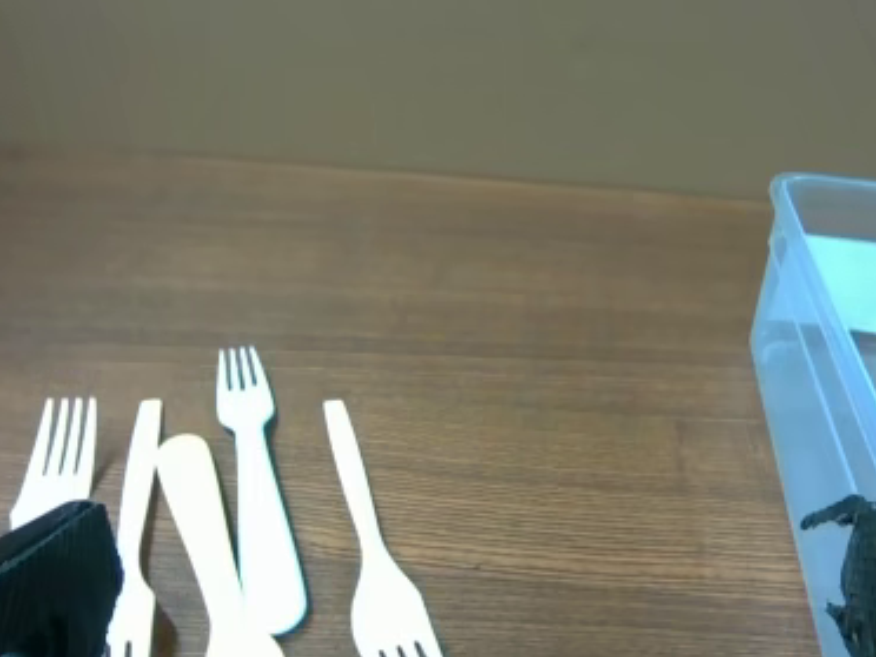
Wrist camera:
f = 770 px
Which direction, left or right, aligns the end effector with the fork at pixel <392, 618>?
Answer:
Going by the photo, left.
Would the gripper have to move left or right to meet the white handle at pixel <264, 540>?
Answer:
The answer is left.
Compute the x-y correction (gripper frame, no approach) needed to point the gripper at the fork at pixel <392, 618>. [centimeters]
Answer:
Move 3.2 centimeters left and 15.8 centimeters down.
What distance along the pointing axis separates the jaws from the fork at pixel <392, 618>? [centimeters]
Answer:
That'd be 11.7 centimeters.
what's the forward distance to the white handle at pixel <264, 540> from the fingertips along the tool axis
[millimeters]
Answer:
146 millimeters from the fingertips.
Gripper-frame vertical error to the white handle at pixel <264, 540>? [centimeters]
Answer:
Shift 15.0 centimeters down.
